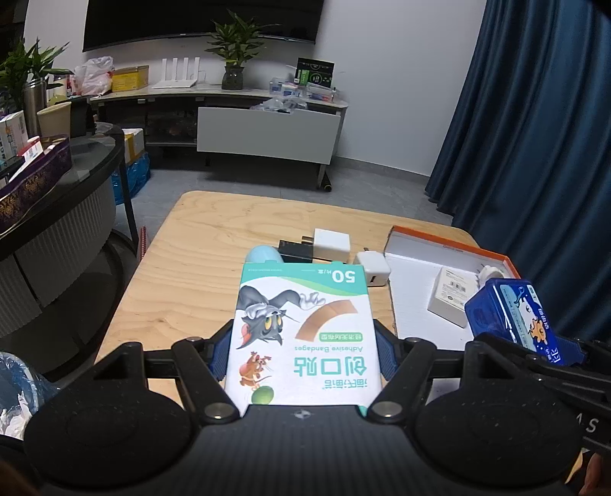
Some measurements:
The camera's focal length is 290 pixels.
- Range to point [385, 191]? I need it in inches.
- 60.6 in
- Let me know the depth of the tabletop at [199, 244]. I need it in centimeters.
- 35.9 cm
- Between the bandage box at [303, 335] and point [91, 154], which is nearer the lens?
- the bandage box at [303, 335]
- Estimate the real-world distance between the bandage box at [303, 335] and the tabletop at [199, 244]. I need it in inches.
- 11.0 in
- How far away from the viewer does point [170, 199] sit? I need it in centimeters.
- 110.6 cm
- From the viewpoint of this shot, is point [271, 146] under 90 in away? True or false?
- true
